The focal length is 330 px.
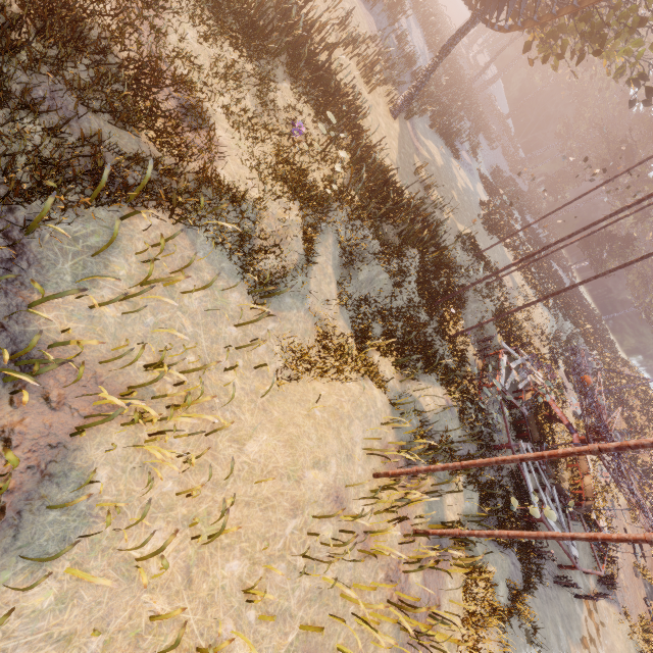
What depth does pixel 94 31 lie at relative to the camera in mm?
6973

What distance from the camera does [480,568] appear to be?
37.4ft

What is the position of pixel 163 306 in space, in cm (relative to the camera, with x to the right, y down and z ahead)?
(-344, -42, 690)

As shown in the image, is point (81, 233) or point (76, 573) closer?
point (76, 573)

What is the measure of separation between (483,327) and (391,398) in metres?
11.9

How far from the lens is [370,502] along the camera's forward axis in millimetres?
8930

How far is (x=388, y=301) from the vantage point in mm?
14516

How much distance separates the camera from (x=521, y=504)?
15.0 metres

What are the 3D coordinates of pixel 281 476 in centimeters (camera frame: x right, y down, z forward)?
(-102, 339, 736)

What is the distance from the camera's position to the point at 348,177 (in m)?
14.7

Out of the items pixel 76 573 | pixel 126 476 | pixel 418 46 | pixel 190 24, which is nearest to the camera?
pixel 76 573

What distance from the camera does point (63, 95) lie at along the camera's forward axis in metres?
5.93

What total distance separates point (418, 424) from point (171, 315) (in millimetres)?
9192

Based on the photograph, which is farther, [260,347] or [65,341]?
[260,347]

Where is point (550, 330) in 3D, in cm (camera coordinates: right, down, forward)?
(2041, 33, 2975)

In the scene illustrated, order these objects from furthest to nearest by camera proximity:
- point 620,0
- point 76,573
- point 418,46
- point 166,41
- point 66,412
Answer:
point 418,46 > point 620,0 > point 166,41 > point 66,412 > point 76,573

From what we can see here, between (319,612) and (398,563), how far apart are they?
2.71 metres

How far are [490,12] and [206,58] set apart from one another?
16.2 m

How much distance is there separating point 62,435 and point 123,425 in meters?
0.88

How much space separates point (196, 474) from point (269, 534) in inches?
76.0

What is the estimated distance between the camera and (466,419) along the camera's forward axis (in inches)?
601

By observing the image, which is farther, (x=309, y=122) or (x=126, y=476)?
(x=309, y=122)

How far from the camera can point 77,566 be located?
4.67 metres
